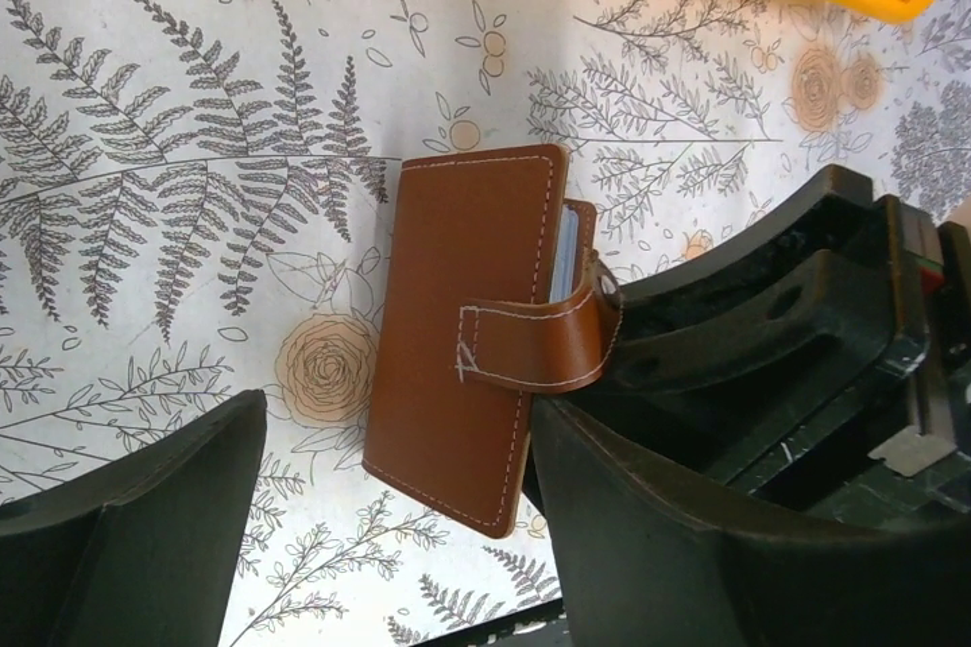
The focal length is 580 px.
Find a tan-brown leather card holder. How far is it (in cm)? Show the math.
Position in the image: (486, 347)
Endpoints: (472, 527), (522, 146)
Size in pixels = √((522 - 472)² + (527 - 146)²) = 384 px
True size ≈ 10.5 cm
Depth = focal length × true size / size in pixels = 580 × 10.5 / 384 = 15.9 cm
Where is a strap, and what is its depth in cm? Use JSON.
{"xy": [533, 347], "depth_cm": 13.5}
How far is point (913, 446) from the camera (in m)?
0.089
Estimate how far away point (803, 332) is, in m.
0.099
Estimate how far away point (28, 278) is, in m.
0.161
